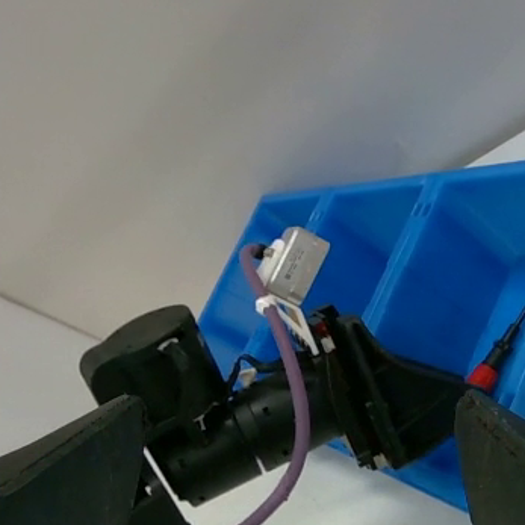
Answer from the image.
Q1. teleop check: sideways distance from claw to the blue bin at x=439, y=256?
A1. Right: 10.1 centimeters

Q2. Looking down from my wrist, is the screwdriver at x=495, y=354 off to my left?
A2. Nope

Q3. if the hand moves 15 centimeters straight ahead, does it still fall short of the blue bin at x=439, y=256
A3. Yep

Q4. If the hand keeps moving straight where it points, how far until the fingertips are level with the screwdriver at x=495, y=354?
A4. Around 20.5 centimeters

